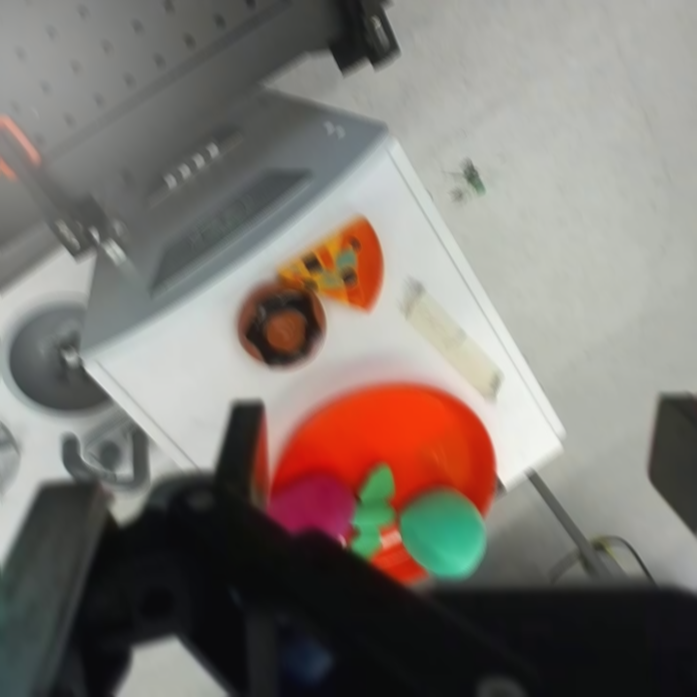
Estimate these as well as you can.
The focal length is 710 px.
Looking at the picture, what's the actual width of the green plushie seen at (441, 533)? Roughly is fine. Approximately 7 cm
